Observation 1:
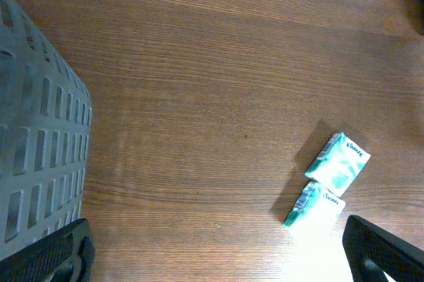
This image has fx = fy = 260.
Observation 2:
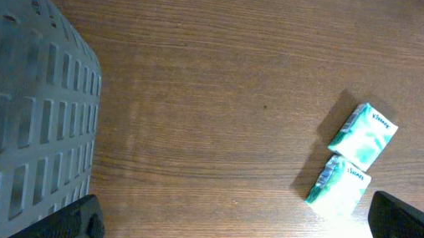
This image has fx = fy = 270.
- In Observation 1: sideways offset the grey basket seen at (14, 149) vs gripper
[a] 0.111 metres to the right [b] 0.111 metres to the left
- [b]
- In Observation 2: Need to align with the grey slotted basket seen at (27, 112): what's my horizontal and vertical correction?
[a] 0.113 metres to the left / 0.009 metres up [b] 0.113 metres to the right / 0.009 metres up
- [a]
